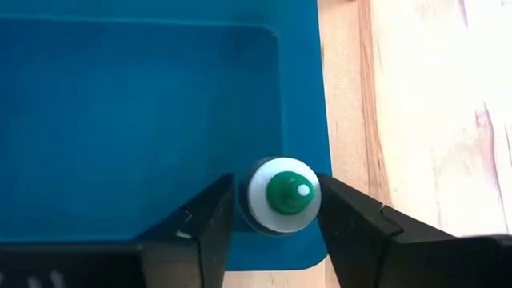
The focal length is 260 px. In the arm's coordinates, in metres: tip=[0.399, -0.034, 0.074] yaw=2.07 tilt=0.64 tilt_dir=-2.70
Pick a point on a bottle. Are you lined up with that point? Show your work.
Bottle: at (282, 194)
Going straight down, the gripper lands at: (279, 187)
Gap right in the image ≈ -0.002 m
Gap up in the image ≈ -0.004 m
Image right, in the arm's axes = (cos(yaw), sin(yaw)) = (cos(2.07), sin(2.07)) = (-0.479, 0.878)
Image up, in the arm's axes = (-sin(yaw), cos(yaw)) = (-0.878, -0.479)
Move = gap right × image right + gap up × image up = -0.002 × (-0.479, 0.878) + (-0.004) × (-0.878, -0.479) = (0.004, 0.000) m
Goal = tip + move = (0.399, -0.034) + (0.004, 0.000) = (0.403, -0.034) m
Length of the move = √(0.004² + 0.000²) = 0.004 m
Lined up (within 0.02 m)? 0.004 < 0.02, so yes
